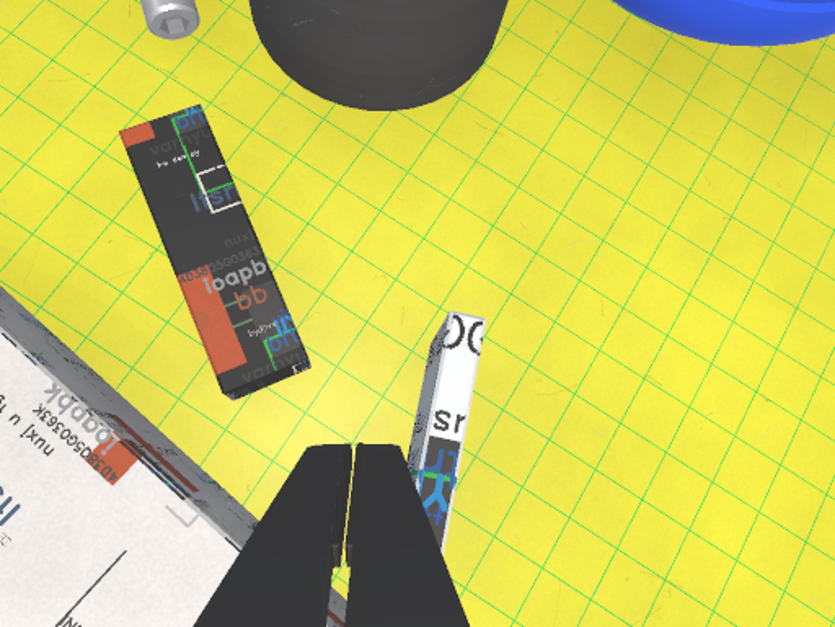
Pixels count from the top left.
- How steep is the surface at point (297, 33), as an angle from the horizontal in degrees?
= 90
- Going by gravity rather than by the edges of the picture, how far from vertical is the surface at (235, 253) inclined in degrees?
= 90
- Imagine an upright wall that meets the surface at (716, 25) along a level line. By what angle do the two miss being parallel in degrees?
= 11
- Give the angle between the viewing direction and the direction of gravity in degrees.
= 15
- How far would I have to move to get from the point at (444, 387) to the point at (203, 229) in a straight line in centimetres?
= 7.8
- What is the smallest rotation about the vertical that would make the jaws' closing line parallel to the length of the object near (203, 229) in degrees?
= 66
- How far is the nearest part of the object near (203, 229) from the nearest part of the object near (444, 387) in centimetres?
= 3.1
